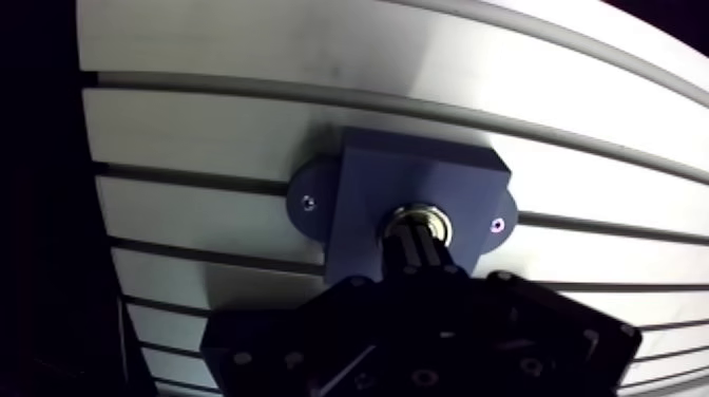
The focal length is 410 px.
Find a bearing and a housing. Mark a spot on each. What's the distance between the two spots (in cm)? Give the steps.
Bearing: pixel (421, 213), depth ≈ 17.3 cm
Housing: pixel (413, 180), depth ≈ 16.8 cm
Difference across the image ≈ 1.5 cm
Depth difference = 17.3 - 16.8 = 0.5 cm
Straight-line distance = √(difference across the image² + depth difference²) = √(1.5² + 0.5²) = 1.6 cm
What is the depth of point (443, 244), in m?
0.180
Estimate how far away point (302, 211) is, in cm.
19.3
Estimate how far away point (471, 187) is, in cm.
17.0
